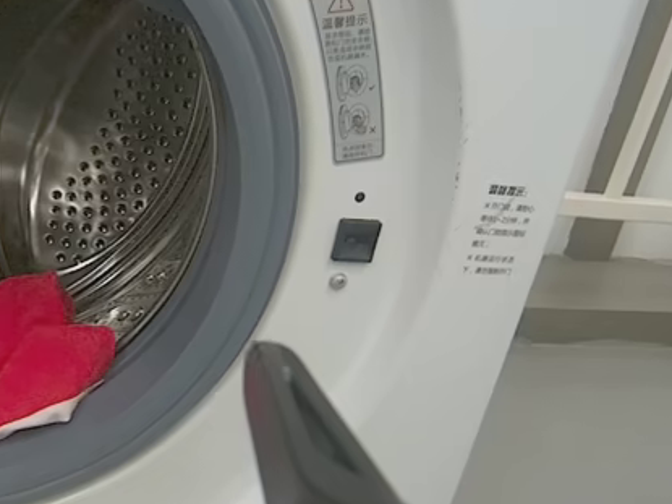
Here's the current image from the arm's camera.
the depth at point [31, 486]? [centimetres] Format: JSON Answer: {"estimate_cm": 38.2}
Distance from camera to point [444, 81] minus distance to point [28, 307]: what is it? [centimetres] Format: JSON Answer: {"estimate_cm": -6.5}
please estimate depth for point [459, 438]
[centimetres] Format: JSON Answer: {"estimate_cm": 46.3}
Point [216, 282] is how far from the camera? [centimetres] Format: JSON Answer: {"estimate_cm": 38.8}
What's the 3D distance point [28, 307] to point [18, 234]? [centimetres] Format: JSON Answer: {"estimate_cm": 26.1}
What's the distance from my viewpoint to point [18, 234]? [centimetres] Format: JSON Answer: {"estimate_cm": 68.1}
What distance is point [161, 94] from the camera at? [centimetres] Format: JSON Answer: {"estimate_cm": 69.4}
